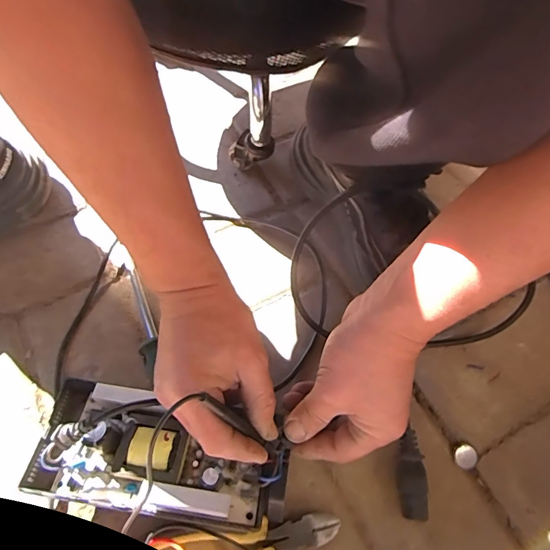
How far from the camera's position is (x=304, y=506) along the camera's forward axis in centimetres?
32.6

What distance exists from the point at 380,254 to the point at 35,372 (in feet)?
1.07

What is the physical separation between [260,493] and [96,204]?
22.6cm

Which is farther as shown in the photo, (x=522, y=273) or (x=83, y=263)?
(x=83, y=263)

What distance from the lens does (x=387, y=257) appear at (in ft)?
1.22

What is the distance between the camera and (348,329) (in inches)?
10.65

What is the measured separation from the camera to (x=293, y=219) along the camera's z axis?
1.523ft

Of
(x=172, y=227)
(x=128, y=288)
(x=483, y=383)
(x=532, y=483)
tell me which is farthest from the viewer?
(x=128, y=288)

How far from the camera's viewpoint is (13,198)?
17.23 inches

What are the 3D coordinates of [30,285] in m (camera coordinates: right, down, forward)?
(-0.245, 0.011, 0.419)

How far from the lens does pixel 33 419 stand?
355 millimetres

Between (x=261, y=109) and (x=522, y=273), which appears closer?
(x=522, y=273)

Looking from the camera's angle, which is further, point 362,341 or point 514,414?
point 514,414

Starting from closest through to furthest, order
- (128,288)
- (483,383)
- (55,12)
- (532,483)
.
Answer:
(55,12) < (532,483) < (483,383) < (128,288)

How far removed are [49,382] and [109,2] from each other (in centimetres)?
30.3

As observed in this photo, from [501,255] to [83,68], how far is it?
0.772ft

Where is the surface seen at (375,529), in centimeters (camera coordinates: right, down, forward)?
(7.6, 19.4, 31.9)

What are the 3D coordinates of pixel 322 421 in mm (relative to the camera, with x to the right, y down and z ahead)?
(34, 105, 298)

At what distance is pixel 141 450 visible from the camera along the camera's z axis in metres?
0.29

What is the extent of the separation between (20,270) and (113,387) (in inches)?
7.93

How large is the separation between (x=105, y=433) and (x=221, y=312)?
0.12 meters

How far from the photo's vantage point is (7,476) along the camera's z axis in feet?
1.09

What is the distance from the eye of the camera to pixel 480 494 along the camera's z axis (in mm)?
329
